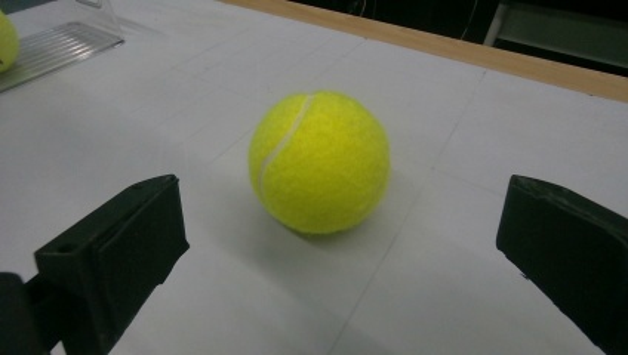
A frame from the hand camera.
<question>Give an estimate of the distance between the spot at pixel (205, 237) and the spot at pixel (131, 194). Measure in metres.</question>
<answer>About 0.094 metres</answer>
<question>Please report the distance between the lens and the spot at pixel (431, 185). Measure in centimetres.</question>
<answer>About 18.8 centimetres</answer>
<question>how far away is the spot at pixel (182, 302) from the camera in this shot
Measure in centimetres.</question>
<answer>About 14.1 centimetres</answer>
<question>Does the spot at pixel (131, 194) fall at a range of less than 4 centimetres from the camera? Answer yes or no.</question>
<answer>No</answer>
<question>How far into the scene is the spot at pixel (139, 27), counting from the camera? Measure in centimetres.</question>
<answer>About 34.8 centimetres</answer>
